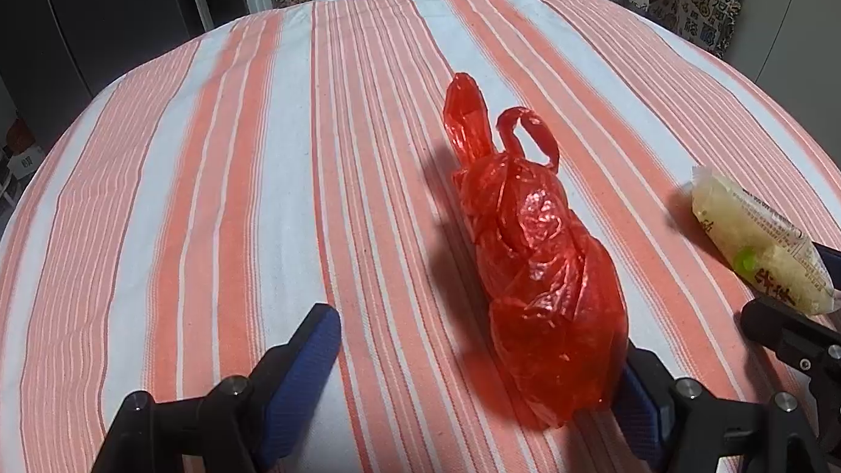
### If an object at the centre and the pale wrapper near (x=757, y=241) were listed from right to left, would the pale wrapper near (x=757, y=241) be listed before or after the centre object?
Before

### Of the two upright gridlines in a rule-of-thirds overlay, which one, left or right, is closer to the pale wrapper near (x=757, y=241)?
Right

